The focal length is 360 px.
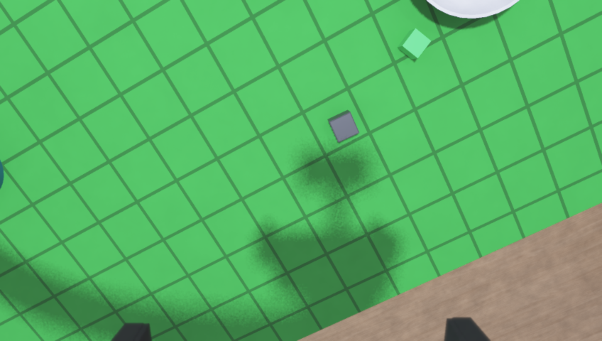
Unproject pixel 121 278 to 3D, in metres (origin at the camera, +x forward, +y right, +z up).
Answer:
(0.472, -0.239, -0.144)

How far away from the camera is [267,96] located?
1.349 feet

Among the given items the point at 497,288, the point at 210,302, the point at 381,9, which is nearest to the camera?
the point at 381,9

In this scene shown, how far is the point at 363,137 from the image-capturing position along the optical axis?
424mm

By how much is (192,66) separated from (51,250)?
0.997 feet

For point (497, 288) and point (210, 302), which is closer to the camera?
point (210, 302)

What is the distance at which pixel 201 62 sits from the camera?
1.317ft

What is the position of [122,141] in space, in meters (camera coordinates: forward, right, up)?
(0.424, -0.213, 0.035)

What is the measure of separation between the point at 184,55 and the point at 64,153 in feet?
0.625

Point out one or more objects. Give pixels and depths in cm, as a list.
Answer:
- cube (343, 126): 39.4 cm
- block (414, 43): 37.6 cm

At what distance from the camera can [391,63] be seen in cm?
40.2

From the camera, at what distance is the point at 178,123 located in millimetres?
419

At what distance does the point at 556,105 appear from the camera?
1.360 feet

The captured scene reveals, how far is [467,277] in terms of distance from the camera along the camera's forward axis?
1374 millimetres

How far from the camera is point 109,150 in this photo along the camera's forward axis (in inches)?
16.83

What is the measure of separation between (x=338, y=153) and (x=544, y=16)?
0.269 metres

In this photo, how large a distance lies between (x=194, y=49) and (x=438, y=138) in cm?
30.0
